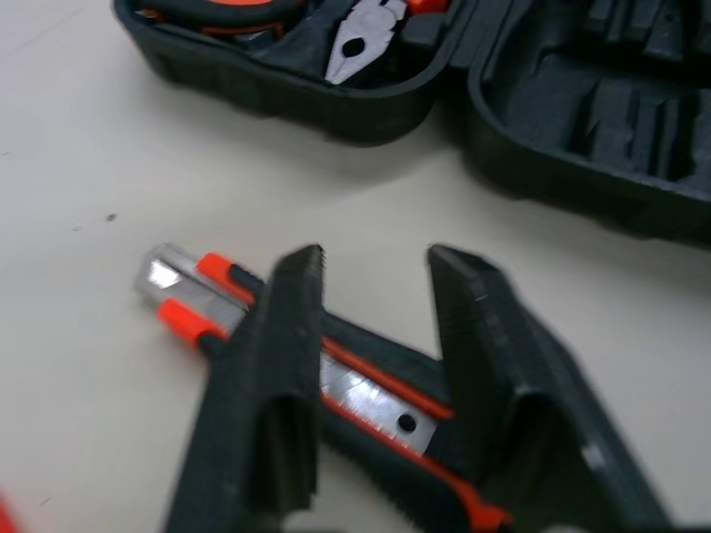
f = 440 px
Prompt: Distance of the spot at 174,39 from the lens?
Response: I'd estimate 19.7 centimetres.

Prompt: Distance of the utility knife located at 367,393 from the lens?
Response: I'd estimate 13.2 centimetres.

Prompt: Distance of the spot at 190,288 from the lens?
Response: I'd estimate 16.4 centimetres.

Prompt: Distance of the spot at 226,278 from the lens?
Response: I'd estimate 16.1 centimetres.

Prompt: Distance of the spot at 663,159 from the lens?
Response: I'd estimate 16.0 centimetres.

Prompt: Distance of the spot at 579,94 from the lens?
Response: I'd estimate 18.6 centimetres.

